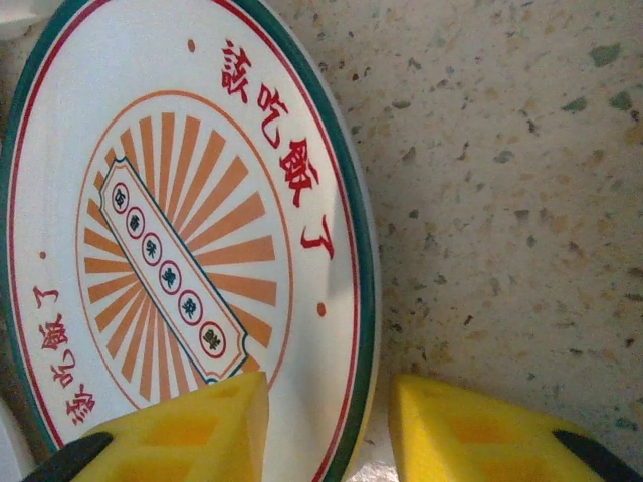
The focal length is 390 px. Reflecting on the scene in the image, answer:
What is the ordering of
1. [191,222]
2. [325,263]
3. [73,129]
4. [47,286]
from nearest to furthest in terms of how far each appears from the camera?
1. [325,263]
2. [191,222]
3. [73,129]
4. [47,286]

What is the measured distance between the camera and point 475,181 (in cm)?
7.9

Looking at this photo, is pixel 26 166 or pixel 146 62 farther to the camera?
pixel 26 166

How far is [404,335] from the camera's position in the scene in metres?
0.090

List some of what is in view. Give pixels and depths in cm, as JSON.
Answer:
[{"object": "countertop", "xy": [502, 201], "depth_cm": 7.7}, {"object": "sunburst plate", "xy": [182, 242], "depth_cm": 12.2}]

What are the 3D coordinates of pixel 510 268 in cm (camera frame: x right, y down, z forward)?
(3.7, 0.5, 7.7)

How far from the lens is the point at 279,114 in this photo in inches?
3.57

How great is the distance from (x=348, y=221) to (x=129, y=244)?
9.4 cm

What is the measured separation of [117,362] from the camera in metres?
0.148

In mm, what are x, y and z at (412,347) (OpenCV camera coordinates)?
(20, 23, 89)

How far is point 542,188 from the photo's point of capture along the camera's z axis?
0.240 feet

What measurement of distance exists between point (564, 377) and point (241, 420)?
0.060 metres

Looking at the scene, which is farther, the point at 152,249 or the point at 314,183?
the point at 152,249

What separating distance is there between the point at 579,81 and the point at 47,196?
183 mm

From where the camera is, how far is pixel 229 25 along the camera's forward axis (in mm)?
95

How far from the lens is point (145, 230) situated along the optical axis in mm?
132

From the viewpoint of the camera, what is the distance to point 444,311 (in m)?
0.084

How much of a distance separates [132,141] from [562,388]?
139 millimetres
